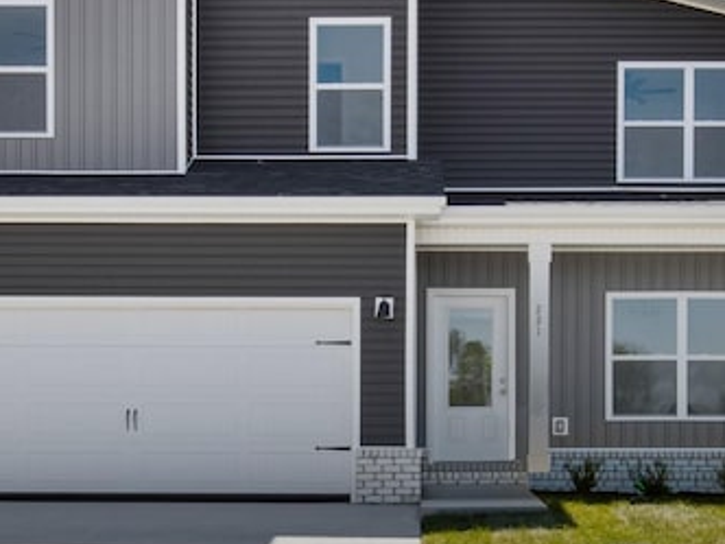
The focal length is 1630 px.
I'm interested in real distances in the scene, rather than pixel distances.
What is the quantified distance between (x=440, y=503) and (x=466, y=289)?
3078 millimetres

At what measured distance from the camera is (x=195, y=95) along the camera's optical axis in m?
18.2

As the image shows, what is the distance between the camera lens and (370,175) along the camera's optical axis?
1713 centimetres

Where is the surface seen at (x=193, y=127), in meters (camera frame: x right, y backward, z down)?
(-1.88, -18.02, -1.60)

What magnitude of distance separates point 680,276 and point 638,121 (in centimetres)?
215

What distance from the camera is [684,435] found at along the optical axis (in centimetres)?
1828

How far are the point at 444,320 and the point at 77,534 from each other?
589cm

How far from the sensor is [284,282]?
16.3 m

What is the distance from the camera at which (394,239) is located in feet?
53.5

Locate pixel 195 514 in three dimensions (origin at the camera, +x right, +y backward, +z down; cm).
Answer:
(-157, -1531, 227)

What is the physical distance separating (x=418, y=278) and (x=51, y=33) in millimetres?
4880

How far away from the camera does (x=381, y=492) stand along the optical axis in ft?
53.2

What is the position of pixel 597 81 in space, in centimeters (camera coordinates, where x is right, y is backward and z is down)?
(278, -1930, -225)

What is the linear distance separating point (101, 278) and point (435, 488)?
426cm

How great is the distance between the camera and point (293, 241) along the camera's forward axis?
1632cm

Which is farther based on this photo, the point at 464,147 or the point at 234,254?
the point at 464,147

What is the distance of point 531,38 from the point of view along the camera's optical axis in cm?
1937

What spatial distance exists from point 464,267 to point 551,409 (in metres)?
1.85

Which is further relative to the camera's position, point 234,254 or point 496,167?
point 496,167

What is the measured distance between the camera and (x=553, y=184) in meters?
19.2

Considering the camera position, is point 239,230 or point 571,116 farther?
point 571,116
